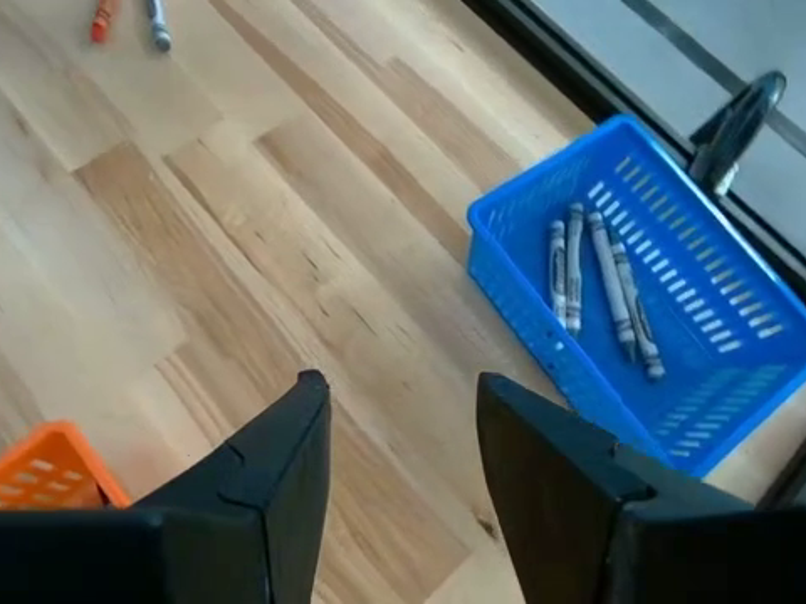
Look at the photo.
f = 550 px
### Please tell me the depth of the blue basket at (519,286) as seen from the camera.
25.2 cm

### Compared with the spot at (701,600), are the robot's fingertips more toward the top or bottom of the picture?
top

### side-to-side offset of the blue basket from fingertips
right: 6.2 cm

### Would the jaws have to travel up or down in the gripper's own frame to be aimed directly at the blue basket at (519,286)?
down

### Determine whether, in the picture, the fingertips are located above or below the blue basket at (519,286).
below

